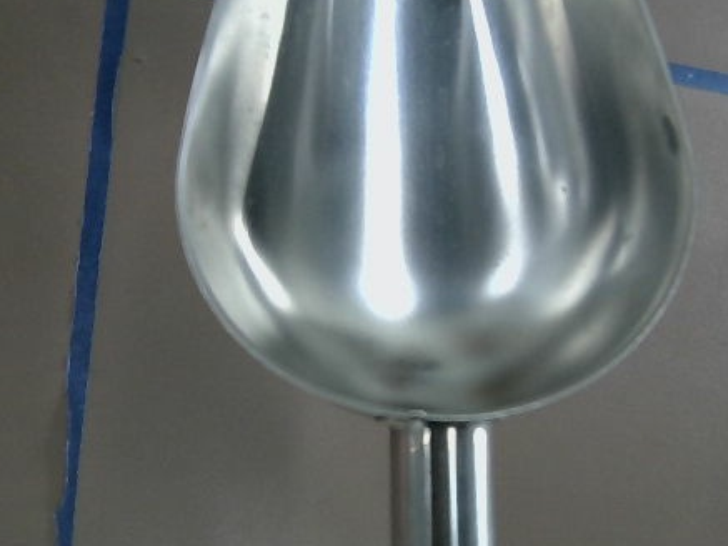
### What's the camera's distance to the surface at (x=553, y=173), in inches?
about 6.0in

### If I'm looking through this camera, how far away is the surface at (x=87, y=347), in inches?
about 14.4in

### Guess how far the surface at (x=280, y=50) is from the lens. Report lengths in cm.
about 15.7cm

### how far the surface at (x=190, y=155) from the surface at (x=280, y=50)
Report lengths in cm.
about 2.8cm

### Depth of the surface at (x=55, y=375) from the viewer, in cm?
about 36.5cm

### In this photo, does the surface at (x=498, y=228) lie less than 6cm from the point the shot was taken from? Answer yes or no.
no

